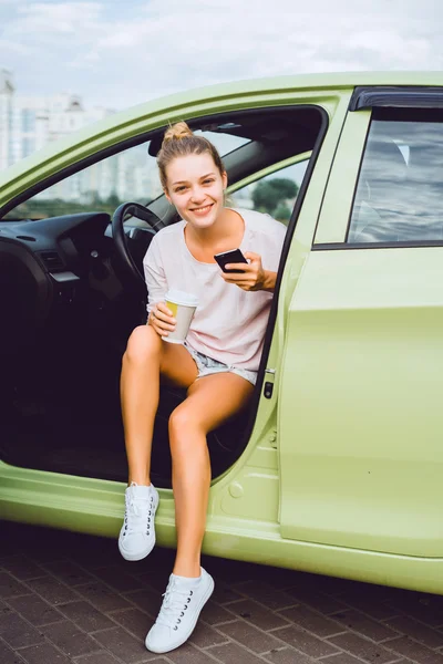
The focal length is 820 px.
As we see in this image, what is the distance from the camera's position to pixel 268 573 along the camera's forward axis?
2.83 meters

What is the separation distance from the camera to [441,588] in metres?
2.17

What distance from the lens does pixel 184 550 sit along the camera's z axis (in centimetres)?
232

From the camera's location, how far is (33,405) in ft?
10.9

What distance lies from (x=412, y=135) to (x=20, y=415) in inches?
72.5

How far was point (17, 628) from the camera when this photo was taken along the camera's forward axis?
7.82 ft

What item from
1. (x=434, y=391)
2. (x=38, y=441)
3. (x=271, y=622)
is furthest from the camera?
(x=38, y=441)

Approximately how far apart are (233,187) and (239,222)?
3.14ft

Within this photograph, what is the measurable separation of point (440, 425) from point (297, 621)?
84cm

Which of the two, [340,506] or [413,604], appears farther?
[413,604]

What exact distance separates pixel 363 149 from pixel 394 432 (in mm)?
778

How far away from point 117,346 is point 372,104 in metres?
1.61

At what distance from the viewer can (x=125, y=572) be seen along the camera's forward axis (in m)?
2.80

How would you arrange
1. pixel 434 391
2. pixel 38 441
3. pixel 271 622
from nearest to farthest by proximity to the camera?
1. pixel 434 391
2. pixel 271 622
3. pixel 38 441

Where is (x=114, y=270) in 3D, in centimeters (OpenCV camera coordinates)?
(-43, -25, 333)

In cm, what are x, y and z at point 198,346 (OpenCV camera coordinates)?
(-7, 5, 267)

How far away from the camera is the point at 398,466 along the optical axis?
2107 millimetres

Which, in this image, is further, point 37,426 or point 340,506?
point 37,426

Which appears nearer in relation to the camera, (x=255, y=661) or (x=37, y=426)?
(x=255, y=661)

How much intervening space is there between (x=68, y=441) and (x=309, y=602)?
1.07 meters

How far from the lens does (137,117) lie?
8.17ft

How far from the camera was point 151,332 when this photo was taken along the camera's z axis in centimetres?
251

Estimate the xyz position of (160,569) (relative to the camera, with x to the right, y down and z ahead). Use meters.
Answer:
(-0.21, 0.82, 2.84)
